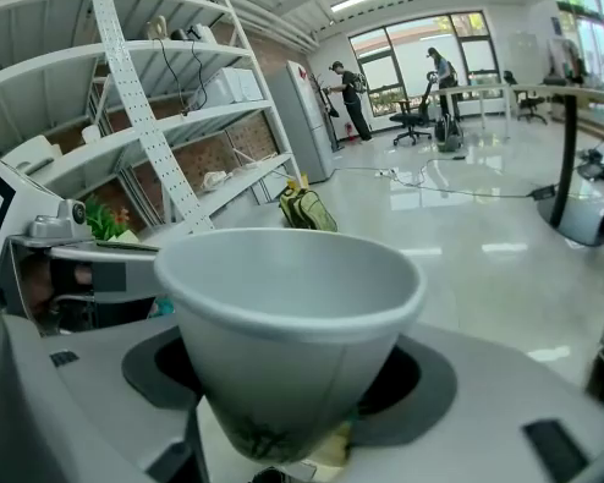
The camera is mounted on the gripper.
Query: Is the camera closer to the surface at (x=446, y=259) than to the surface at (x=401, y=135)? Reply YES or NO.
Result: YES.
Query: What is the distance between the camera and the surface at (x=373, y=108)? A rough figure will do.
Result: Around 12 feet.
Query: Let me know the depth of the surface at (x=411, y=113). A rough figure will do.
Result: Around 7 feet.
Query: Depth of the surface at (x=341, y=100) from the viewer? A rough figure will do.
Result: Around 12 feet.
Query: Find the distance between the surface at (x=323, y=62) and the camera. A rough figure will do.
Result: Around 11 feet.
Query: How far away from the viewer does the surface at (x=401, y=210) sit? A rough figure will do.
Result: Around 4 feet.
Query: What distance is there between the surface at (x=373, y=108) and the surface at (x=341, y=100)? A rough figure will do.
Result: Around 3 feet.
